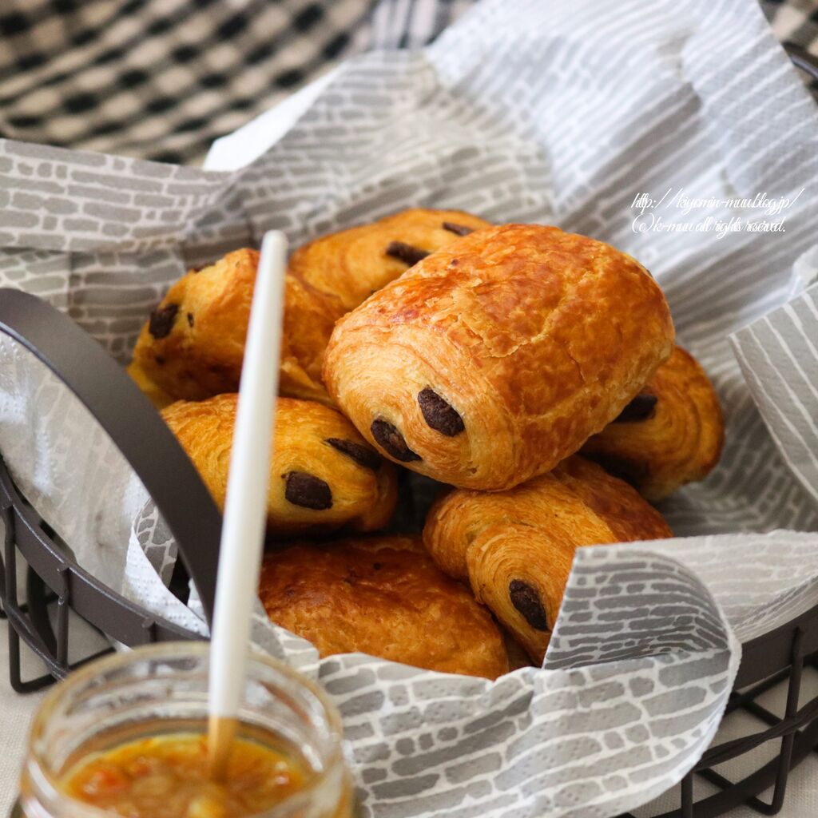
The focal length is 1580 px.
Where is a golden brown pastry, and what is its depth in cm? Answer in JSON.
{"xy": [498, 354], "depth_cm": 39.2}
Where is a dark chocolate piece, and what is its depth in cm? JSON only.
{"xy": [356, 452], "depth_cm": 41.2}
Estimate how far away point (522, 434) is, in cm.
39.2
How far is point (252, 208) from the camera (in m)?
0.532
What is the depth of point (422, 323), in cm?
39.6
